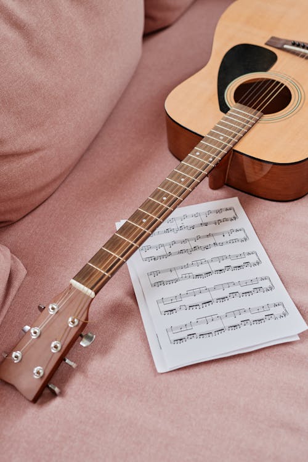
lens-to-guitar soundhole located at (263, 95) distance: 112.9 cm.
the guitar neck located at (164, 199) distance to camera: 97.6 cm.
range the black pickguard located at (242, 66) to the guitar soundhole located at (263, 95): 7.7 cm.
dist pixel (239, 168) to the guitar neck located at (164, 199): 16.2 cm.
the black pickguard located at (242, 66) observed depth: 116.8 cm.
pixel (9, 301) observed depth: 96.8 cm.
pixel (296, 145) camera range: 103.9 cm.
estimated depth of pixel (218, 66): 117.6 cm.
